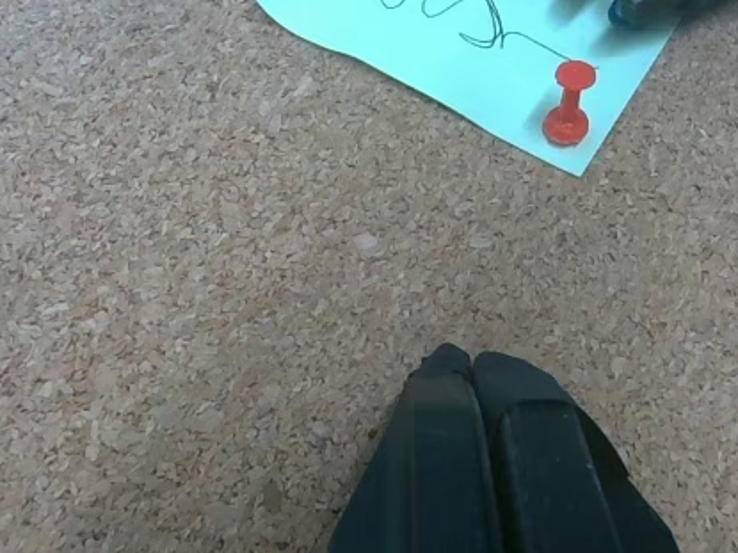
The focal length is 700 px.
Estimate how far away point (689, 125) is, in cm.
13.2
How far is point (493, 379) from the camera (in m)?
0.09
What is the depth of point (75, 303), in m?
0.11
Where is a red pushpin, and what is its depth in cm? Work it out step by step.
Location: (566, 125)
Edges: (563, 144), (574, 61)
Size in pixels = sqrt((574 - 563)^2 + (144 - 61)^2) = 84 px
Actual size ≈ 1.5 cm
Distance = focal length * actual size / size in pixels = 700 * 1.5 / 84 = 12.5 cm
